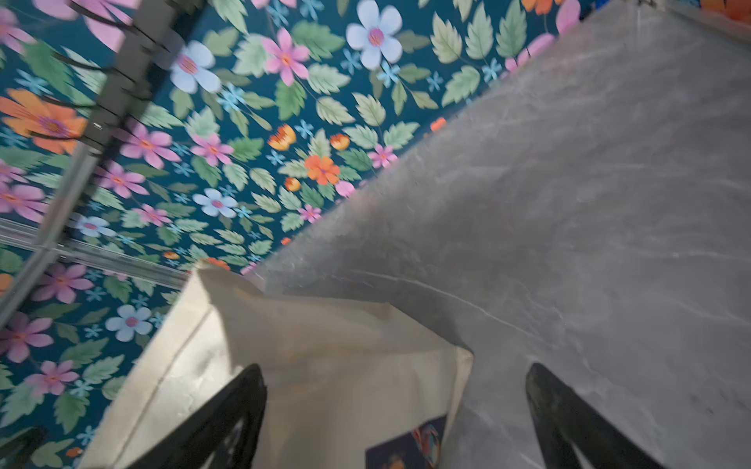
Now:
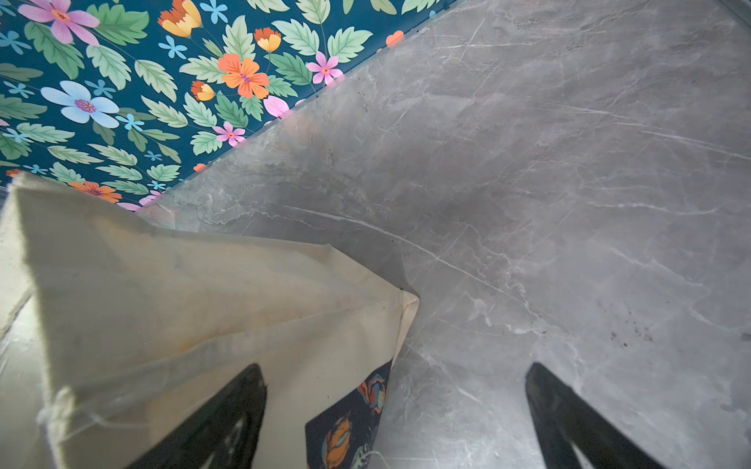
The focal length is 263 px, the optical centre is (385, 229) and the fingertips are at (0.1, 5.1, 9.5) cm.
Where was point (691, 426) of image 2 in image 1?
out of view
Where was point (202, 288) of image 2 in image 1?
[296, 327]
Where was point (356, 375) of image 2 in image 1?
[409, 418]
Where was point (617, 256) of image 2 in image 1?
[681, 309]
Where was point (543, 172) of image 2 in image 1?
[585, 227]
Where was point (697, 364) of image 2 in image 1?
out of view
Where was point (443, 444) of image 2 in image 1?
out of view
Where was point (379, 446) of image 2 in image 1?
out of view
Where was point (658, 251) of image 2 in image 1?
[730, 302]
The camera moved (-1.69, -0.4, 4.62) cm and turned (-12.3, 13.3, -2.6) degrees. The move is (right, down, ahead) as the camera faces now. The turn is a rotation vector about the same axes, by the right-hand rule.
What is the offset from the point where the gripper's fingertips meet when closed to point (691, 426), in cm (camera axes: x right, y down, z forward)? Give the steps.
Match in image 1: out of view, so can't triangulate
Depth by eye ~ 18.4 cm
Right of the camera ~ 21.5 cm
Down from the camera ~ 13.1 cm
Offset = (right, down, depth) - fingertips = (21.5, 13.1, 18.4) - (0.1, 5.1, 9.5) = (21.4, 8.0, 8.9) cm
Would the fingertips close on that exact spot? no
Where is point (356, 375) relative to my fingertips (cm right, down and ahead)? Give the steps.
Match in image 1: (409, 418)
Lens distortion: small, but non-square pixels can throw off triangulation
Depth by eye ~ 20.6 cm
Right of the camera ~ -2.3 cm
Down from the camera ~ 10.7 cm
Offset = (right, down, depth) - fingertips = (-2.3, 10.7, 20.6) - (0.1, 5.1, 9.5) = (-2.4, 5.6, 11.1) cm
Would the fingertips close on that exact spot? no
